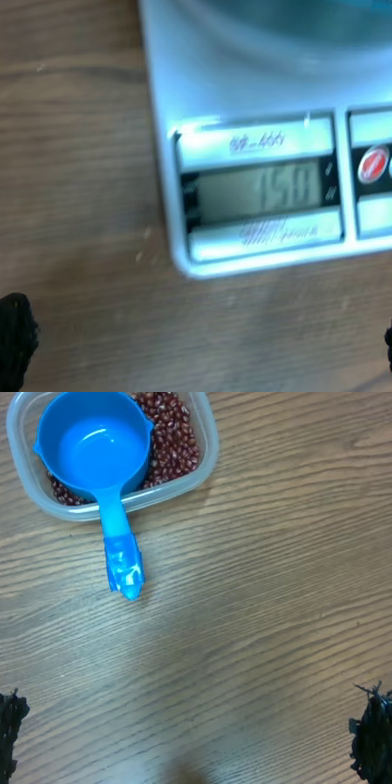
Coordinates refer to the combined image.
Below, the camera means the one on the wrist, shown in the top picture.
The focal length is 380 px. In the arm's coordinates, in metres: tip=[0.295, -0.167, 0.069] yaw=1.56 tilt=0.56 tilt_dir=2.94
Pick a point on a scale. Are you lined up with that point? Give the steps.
Scale: at (315, 88)
Where the gripper would land: (200, 277)
Gap right in the image ≈ 0.047 m
Gap up in the image ≈ 0.080 m
Image right, in the arm's axes = (cos(yaw), sin(yaw)) = (cos(1.56), sin(1.56)) = (0.011, 1.000)
Image up, in the arm's axes = (-sin(yaw), cos(yaw)) = (-1.000, 0.011)
Move = gap right · image right + gap up · image up = 0.047 · (0.011, 1.000) + 0.080 · (-1.000, 0.011) = (-0.079, 0.048) m
Target = tip + move = (0.295, -0.167) + (-0.079, 0.048) = (0.216, -0.119) m
Distance to move = √((-0.079)² + 0.048²) = 0.092 m
Lined up (within 0.02 m)? 0.092 ≥ 0.02, so no
